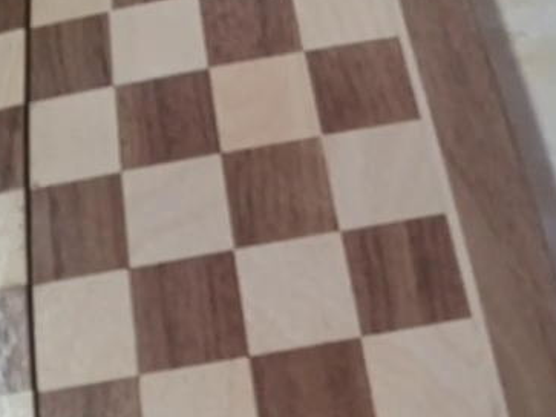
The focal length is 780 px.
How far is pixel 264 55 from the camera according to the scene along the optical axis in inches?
9.48

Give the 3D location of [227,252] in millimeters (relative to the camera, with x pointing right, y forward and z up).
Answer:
(-14, 214, -12)

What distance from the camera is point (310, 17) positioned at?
24.6 centimetres

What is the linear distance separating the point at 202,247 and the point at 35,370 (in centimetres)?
5.7

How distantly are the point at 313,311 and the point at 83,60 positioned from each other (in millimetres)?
112

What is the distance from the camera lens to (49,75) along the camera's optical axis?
24.6cm

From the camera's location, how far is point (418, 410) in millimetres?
191

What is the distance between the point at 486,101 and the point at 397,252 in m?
0.06

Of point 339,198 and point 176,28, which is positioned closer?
point 339,198

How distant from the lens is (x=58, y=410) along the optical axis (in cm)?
20.0

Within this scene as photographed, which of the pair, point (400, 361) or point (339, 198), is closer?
point (400, 361)

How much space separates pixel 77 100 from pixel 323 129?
0.255ft

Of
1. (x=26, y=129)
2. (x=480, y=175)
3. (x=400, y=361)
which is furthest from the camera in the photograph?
(x=26, y=129)

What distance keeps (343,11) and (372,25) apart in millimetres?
11

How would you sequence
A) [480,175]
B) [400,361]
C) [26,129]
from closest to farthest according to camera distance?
[400,361] < [480,175] < [26,129]

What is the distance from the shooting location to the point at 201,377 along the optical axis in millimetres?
200

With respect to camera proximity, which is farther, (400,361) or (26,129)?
(26,129)

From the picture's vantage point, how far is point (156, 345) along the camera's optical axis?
8.06 inches

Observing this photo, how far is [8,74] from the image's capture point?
0.25m

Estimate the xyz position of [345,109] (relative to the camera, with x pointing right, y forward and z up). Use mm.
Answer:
(20, 230, 29)

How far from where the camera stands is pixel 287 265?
8.30 inches

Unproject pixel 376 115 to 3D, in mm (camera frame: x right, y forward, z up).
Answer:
(29, 228, 27)

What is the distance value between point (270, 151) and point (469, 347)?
79 mm
